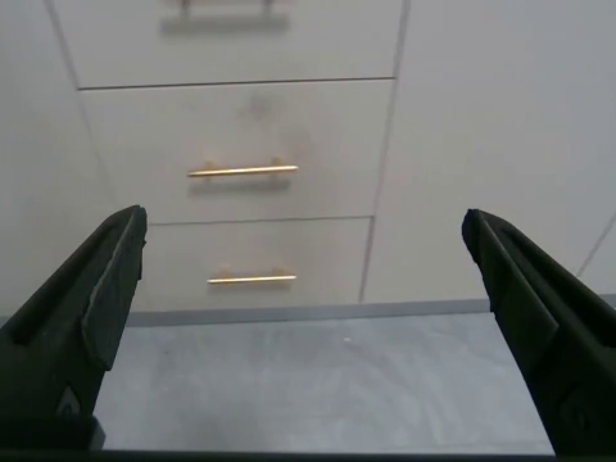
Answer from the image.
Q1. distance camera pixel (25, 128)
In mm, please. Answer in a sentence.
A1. Relative to the camera, pixel (25, 128) sits at a depth of 572 millimeters.

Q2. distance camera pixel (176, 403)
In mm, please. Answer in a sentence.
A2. Relative to the camera, pixel (176, 403) sits at a depth of 734 millimeters.

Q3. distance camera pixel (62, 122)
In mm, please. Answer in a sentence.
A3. Relative to the camera, pixel (62, 122) sits at a depth of 571 millimeters.

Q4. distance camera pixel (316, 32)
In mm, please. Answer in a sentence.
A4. Relative to the camera, pixel (316, 32) sits at a depth of 538 millimeters.

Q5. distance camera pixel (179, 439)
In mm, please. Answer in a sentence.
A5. Relative to the camera, pixel (179, 439) sits at a depth of 702 millimeters.

